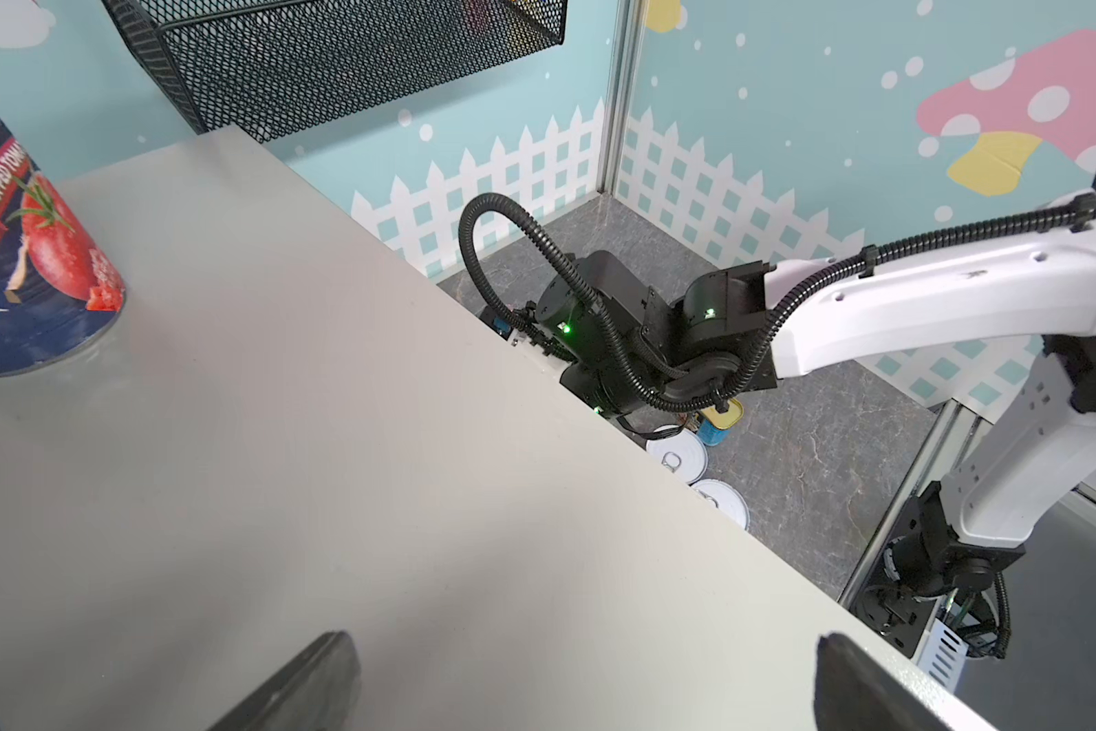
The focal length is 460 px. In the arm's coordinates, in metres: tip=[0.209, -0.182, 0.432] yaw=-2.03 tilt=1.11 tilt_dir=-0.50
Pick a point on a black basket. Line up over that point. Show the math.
Black basket: at (276, 67)
Spot straight below the gripper: (558, 707)
Gap right in the image ≈ -0.213 m
Gap up in the image ≈ 0.368 m
Image right, in the arm's axes = (cos(yaw), sin(yaw)) = (cos(-2.03), sin(-2.03)) = (-0.443, -0.896)
Image up, in the arm's axes = (-sin(yaw), cos(yaw)) = (0.896, -0.443)
Move = gap right · image right + gap up · image up = -0.213 · (-0.443, -0.896) + 0.368 · (0.896, -0.443) = (0.424, 0.028) m
Goal = tip + move = (0.209, -0.182) + (0.424, 0.028) = (0.633, -0.154) m
Distance to move = √(0.424² + 0.028²) = 0.425 m
Lined up to begin with (within 0.02 m)? 0.425 ≥ 0.02, so no
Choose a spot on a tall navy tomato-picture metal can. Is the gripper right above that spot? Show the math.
Tall navy tomato-picture metal can: at (47, 290)
Spot straight below the gripper: (558, 707)
Gap right in the image ≈ -0.219 m
Gap up in the image ≈ 0.137 m
Image right, in the arm's axes = (cos(yaw), sin(yaw)) = (cos(-2.03), sin(-2.03)) = (-0.443, -0.896)
Image up, in the arm's axes = (-sin(yaw), cos(yaw)) = (0.896, -0.443)
Move = gap right · image right + gap up · image up = -0.219 · (-0.443, -0.896) + 0.137 · (0.896, -0.443) = (0.220, 0.136) m
Goal = tip + move = (0.209, -0.182) + (0.220, 0.136) = (0.429, -0.046) m
Distance to move = √(0.220² + 0.136²) = 0.259 m
Lined up (within 0.02 m)? 0.259 ≥ 0.02, so no
